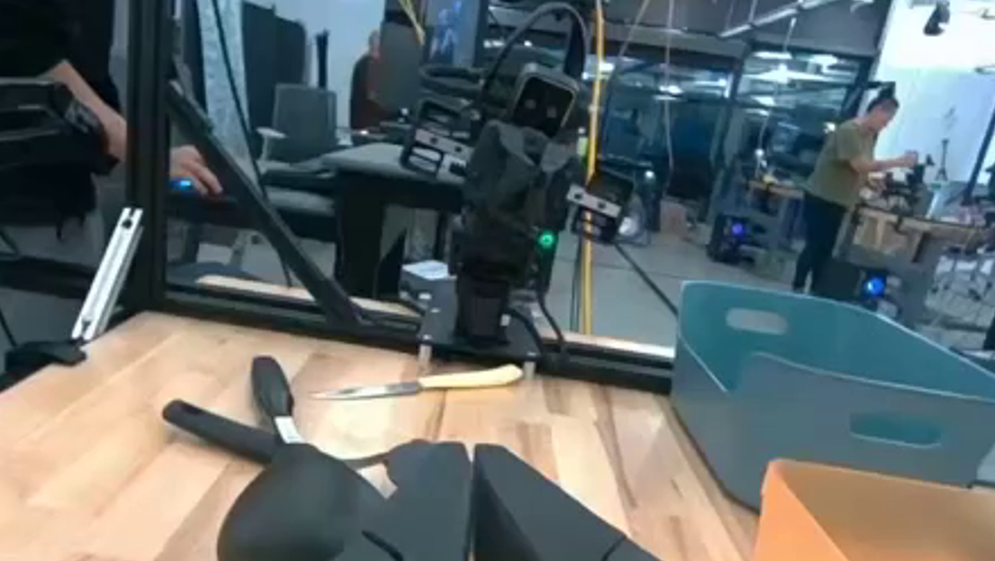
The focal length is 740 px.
Are the gripper's fingertips right or left of the teal bin seen at (810, 385) from this viewpoint? left
Would a person carrying the teal bin seen at (810, 385) over to the straight black handle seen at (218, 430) have to move it toward the right or the left side of the photo? left
gripper goes 60 centimeters forward, fingertips past the teal bin seen at (810, 385)? Yes
